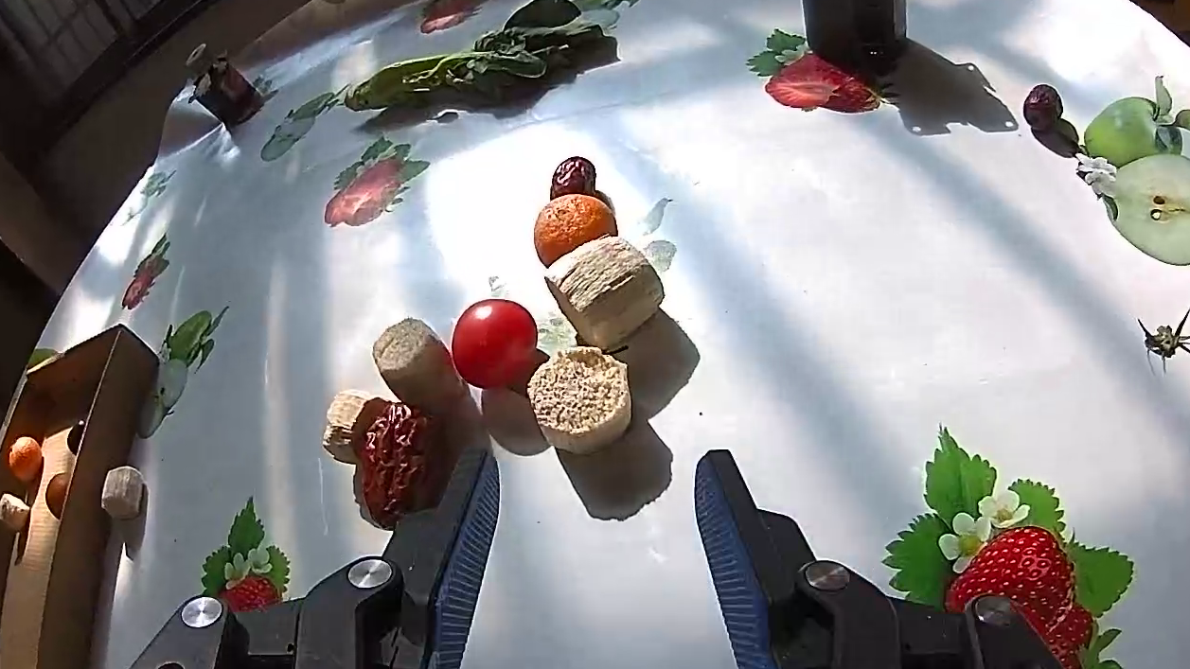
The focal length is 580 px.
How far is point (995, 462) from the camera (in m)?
0.137
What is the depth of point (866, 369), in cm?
17.0
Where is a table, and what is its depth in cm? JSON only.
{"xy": [839, 322], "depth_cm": 18.4}
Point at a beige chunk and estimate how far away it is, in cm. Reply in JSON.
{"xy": [580, 398], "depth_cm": 17.4}
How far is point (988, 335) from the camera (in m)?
0.161
